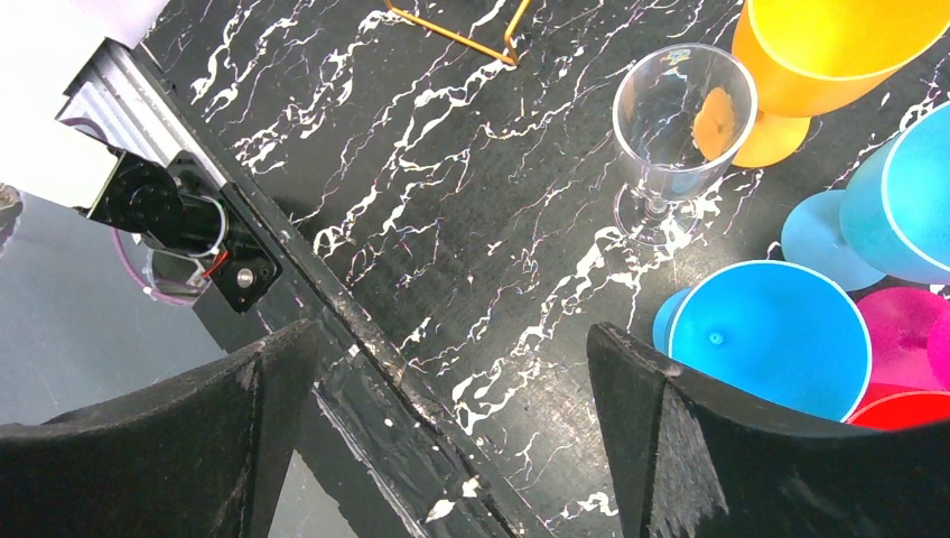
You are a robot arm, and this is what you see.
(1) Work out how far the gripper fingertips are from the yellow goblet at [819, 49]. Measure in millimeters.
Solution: Roughly 299 millimeters.
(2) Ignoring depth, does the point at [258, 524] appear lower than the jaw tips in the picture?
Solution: Yes.
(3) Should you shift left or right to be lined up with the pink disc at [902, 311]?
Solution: The answer is right.
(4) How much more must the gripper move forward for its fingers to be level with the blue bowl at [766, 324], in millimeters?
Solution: Looks like 75 millimeters.
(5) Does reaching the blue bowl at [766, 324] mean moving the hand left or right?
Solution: Right.
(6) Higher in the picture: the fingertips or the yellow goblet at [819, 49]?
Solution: In the picture, the yellow goblet at [819, 49] appears higher than the fingertips.
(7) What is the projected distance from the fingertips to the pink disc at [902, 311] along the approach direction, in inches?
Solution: That'd be 4.3 inches.
